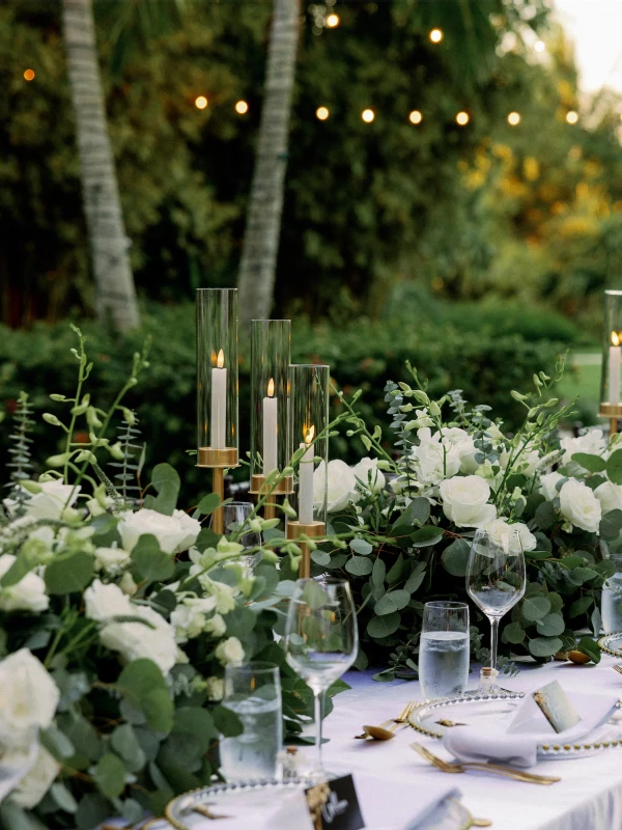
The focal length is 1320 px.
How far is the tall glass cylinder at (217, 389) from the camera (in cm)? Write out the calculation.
Edge pixels: (217, 288), (217, 467)
Real size ≈ 35.2 cm
Size in pixels = 467 - 288 = 179 px
Depth = focal length × real size / size in pixels = 1320 × 35.2 / 179 = 259.6 cm
